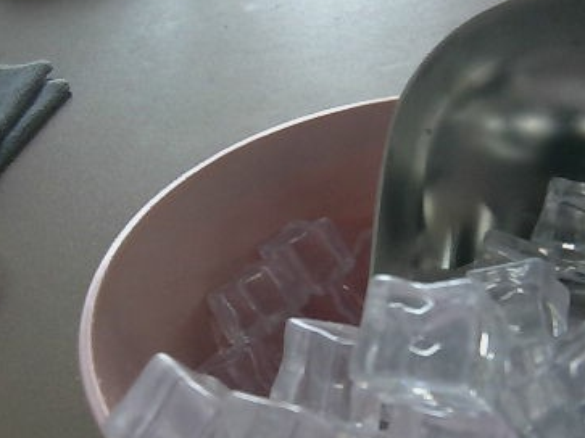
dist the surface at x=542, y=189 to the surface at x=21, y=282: 26.0 centimetres
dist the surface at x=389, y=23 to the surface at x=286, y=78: 7.9 centimetres
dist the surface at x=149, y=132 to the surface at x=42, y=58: 15.3 centimetres
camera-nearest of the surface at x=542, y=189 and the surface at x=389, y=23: the surface at x=542, y=189
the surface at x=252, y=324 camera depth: 25.0 centimetres
